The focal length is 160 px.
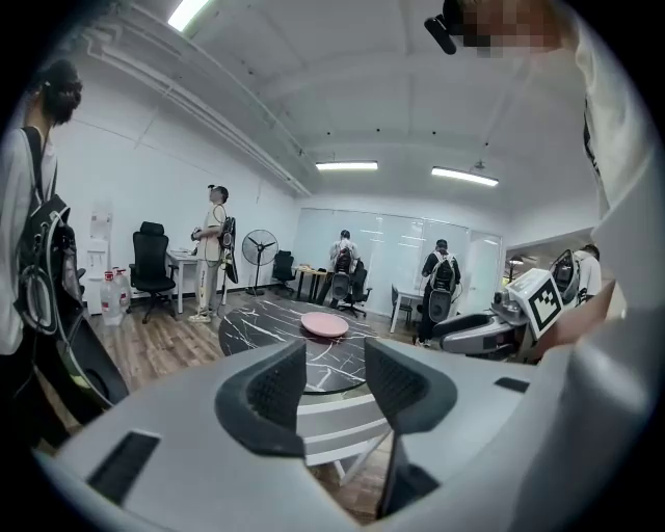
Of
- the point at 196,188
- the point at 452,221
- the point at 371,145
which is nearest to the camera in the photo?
the point at 196,188

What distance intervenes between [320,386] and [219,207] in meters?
2.104

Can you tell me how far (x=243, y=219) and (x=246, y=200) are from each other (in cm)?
40.9

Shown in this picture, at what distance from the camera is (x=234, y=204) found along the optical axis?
101.60 inches

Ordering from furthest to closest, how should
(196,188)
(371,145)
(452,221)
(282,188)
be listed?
(282,188) → (452,221) → (371,145) → (196,188)

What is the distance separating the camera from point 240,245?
2906 millimetres

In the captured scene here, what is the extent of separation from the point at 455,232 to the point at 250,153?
444.8 cm

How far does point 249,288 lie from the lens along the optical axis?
3283 millimetres

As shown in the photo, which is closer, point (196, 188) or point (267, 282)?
point (196, 188)

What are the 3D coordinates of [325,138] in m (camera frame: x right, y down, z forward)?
(-0.202, -2.743, 2.894)

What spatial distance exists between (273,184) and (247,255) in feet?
5.900

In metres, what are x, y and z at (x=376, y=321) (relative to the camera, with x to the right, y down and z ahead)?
(0.825, 1.143, 2.955)

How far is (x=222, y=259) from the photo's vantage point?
171.3 centimetres

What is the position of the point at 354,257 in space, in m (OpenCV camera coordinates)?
(0.346, -0.121, 2.717)

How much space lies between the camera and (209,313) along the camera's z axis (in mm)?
1699

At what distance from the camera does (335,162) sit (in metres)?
2.551

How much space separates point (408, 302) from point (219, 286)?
12.355 feet

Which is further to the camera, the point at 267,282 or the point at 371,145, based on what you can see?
the point at 267,282

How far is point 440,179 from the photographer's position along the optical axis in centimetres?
308.0

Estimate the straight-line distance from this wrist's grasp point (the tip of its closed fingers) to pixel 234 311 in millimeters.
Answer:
826

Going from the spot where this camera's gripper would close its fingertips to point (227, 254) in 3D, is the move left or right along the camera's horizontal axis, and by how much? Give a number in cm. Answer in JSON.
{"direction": "left", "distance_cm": 133.9}

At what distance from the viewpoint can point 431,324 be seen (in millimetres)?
2051

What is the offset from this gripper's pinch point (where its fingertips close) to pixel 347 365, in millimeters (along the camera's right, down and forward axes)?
(38, 316, 403)

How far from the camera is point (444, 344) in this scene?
0.175m

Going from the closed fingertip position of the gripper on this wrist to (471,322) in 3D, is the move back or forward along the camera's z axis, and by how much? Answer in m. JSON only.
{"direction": "forward", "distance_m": 0.101}

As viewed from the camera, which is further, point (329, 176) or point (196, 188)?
point (329, 176)

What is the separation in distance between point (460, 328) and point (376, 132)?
364.0 cm
